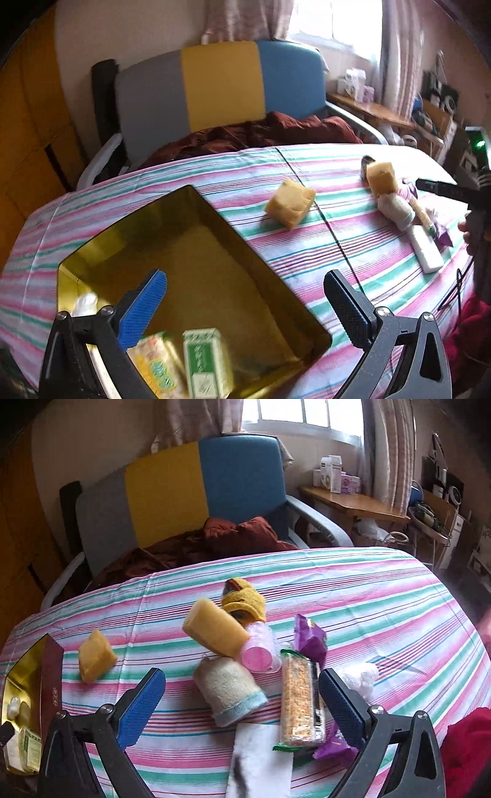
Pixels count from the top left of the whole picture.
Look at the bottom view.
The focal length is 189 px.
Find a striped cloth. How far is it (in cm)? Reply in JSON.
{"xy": [368, 595], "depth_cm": 28.8}
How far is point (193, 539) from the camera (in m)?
0.647
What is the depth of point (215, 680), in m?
0.178
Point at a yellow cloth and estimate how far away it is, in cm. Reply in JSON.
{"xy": [245, 598], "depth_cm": 24.6}
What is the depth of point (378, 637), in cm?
22.8
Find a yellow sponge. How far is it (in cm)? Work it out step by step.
Location: (214, 630)
Endpoints: (203, 646), (228, 613)
Apparent size = √((228 - 203)² + (646 - 613)²) = 41 px
Physical size ≈ 4.2 cm
Distance = focal length · physical size / apparent size = 189 · 4.2 / 41 = 19.4 cm
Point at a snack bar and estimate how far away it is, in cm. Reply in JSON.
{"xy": [299, 701], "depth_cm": 16.3}
